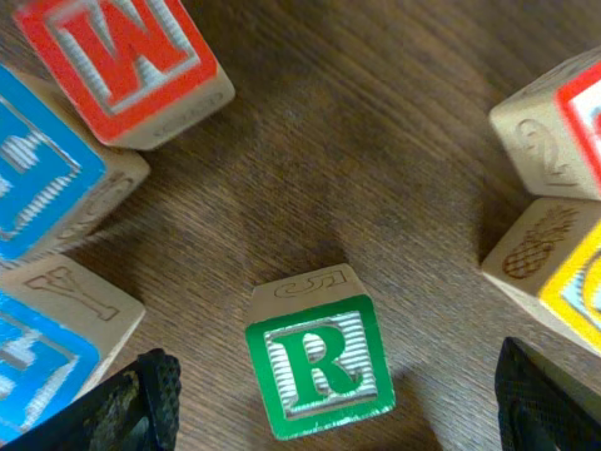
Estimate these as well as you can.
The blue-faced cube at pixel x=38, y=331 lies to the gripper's left.
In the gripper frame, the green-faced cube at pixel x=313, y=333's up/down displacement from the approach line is 9 mm up.
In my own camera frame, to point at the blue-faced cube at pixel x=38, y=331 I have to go up.
